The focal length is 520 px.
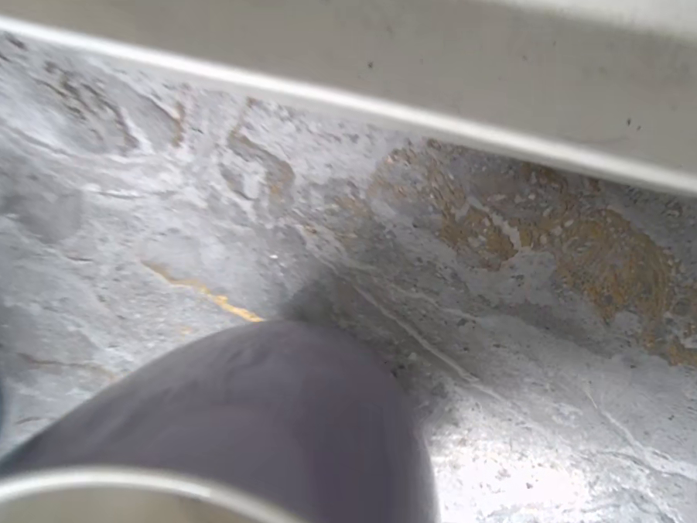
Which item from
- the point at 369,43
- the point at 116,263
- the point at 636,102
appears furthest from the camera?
the point at 116,263

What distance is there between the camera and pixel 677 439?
0.488ft

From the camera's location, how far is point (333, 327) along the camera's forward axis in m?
0.18

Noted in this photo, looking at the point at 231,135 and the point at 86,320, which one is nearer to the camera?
the point at 231,135

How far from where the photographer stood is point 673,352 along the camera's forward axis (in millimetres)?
148

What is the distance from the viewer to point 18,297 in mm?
213

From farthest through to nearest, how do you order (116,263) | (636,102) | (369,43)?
(116,263) → (369,43) → (636,102)

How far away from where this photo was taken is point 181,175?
19.1 centimetres

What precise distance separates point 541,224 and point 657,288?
0.134 ft

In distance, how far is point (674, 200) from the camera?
14.5 centimetres

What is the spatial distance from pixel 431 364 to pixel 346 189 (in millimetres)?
61

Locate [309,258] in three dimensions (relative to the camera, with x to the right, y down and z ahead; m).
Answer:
(-0.012, 0.000, 0.180)

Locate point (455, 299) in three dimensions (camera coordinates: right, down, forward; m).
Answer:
(0.036, 0.012, 0.167)

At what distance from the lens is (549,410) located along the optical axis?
16.0 cm

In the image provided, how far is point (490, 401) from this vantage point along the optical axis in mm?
165

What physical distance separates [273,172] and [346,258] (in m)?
0.04

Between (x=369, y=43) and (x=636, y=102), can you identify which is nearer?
(x=636, y=102)

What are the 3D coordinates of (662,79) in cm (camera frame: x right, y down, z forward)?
(9.1, -4.9, 14.2)

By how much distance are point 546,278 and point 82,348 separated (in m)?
0.17

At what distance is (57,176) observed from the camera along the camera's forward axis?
20.5 centimetres

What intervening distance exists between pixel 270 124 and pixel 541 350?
4.41 inches

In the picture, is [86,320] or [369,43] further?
[86,320]

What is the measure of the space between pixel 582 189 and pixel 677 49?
44 millimetres
